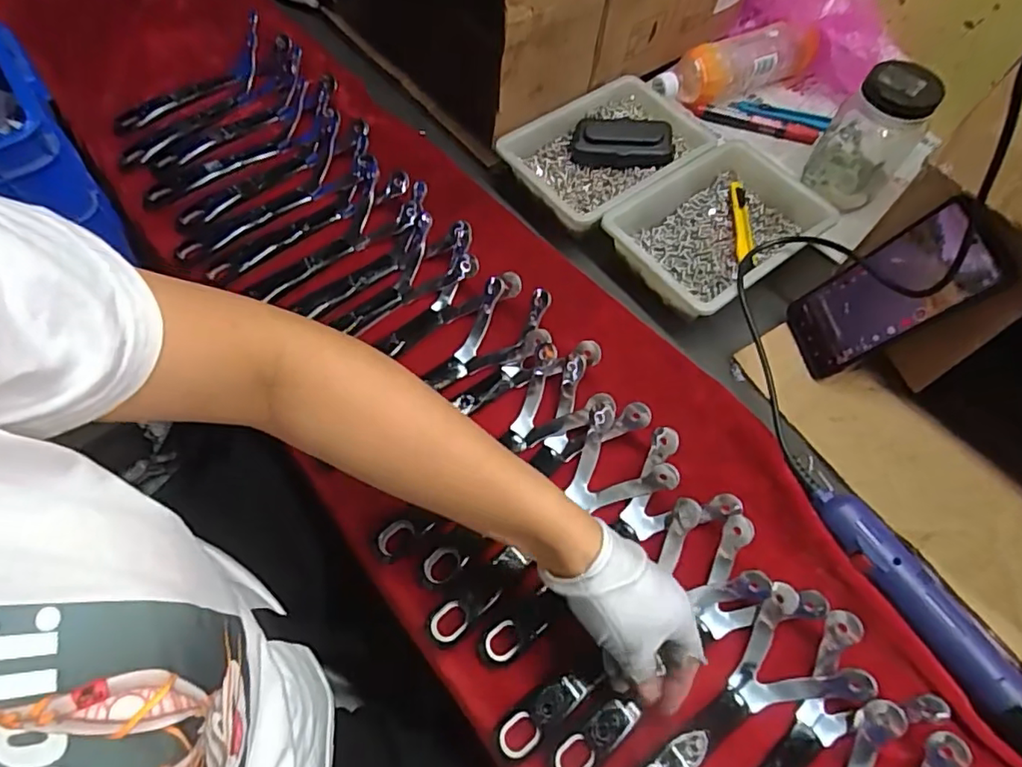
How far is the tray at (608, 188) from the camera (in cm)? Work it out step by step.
Edges: (535, 195), (677, 103)
True size ~ 18.7 cm
Apparent size = sqrt((677 - 535)**2 + (195 - 103)**2) = 169 px
Focal length ~ 580 px
Depth = focal length * true size / apparent size = 580 * 18.7 / 169 = 64.2 cm
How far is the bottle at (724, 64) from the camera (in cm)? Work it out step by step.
Edges: (652, 88), (819, 41)
True size ~ 21.1 cm
Apparent size = sqrt((819 - 652)**2 + (88 - 41)**2) = 173 px
Depth = focal length * true size / apparent size = 580 * 21.1 / 173 = 70.7 cm
